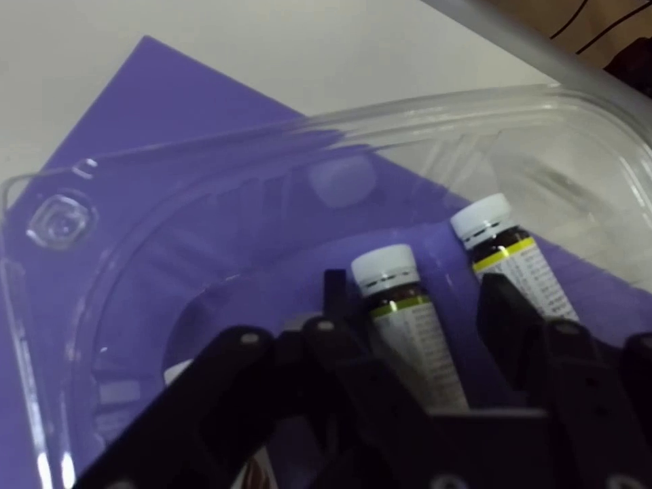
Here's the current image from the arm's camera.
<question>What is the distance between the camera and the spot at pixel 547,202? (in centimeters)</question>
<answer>21.3 centimeters</answer>
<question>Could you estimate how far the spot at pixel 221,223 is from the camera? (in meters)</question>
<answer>0.178 meters</answer>
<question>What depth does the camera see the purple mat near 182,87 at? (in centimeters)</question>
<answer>19.4 centimeters</answer>
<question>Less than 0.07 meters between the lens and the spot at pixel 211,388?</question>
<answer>no</answer>
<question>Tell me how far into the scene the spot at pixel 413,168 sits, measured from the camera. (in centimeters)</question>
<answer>20.1 centimeters</answer>
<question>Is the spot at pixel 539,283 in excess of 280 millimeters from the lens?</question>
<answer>no</answer>
